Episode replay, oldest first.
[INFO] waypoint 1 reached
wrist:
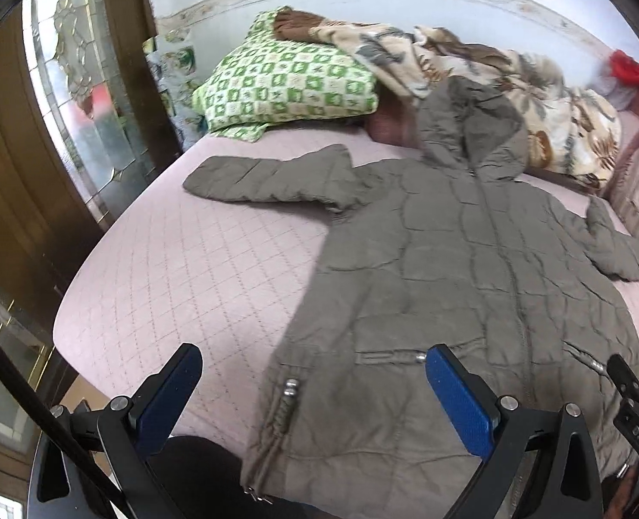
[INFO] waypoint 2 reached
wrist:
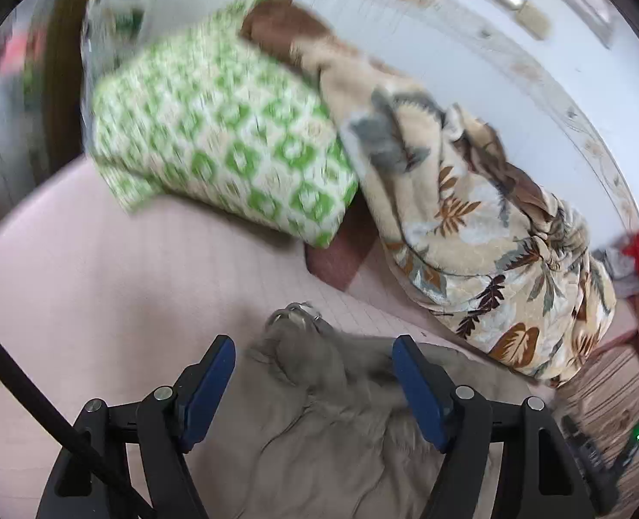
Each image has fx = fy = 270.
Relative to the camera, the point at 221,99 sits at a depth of 27.8 cm.
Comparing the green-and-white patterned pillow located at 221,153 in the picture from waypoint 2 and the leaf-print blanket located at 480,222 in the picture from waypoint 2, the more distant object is the leaf-print blanket.
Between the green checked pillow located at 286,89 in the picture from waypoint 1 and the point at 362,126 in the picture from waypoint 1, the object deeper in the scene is the point at 362,126 in the picture from waypoint 1.
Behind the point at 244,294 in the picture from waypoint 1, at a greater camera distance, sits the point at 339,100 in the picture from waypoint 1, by 22.3 cm.
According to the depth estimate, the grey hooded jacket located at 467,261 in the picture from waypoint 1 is 30.7 cm from the camera.
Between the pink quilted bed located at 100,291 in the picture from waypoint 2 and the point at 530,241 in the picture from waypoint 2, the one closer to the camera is the pink quilted bed located at 100,291 in the picture from waypoint 2.
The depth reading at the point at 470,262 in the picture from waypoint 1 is 30.7 cm.
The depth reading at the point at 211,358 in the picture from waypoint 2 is 8.8 cm.
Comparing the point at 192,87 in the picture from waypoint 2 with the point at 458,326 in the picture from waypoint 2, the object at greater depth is the point at 458,326 in the picture from waypoint 2.
